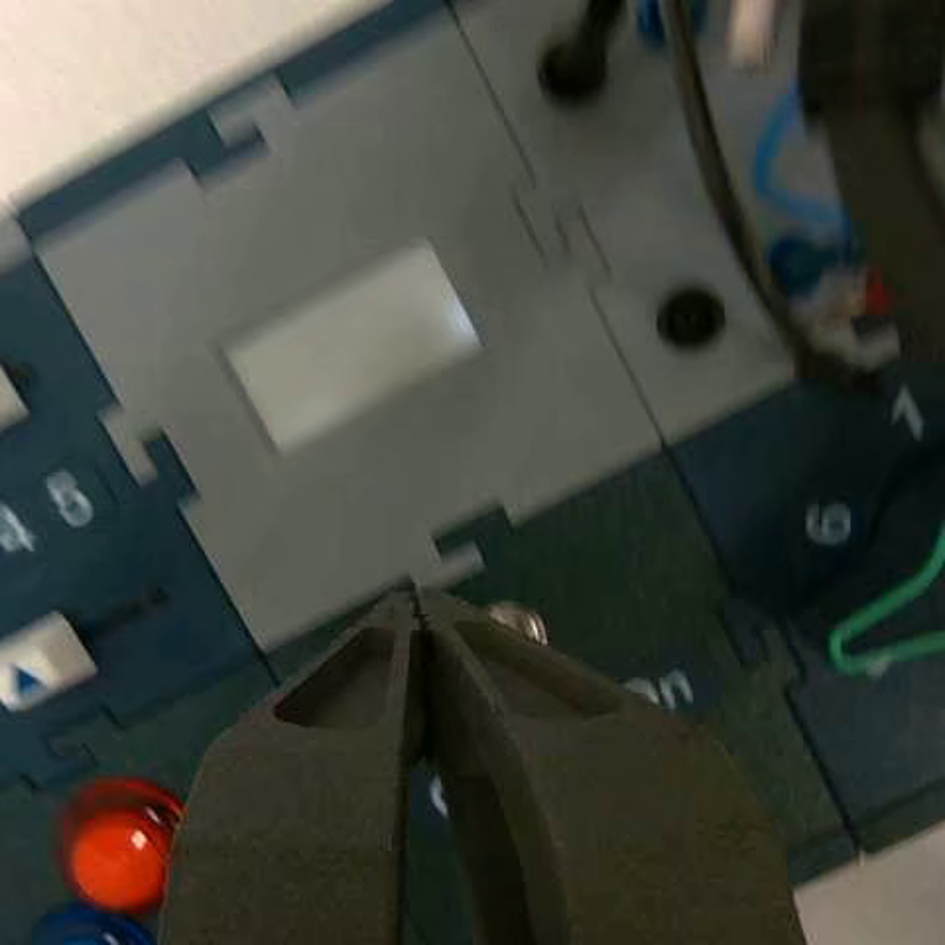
### how wide the pale display at (351, 367) is?
Looks like 26mm.

### What's your best estimate of how long the pale display at (351, 367) is?
49mm.

### Quick one: depth of the pale display at (351, 367)?
The camera is 181mm from the pale display at (351, 367).

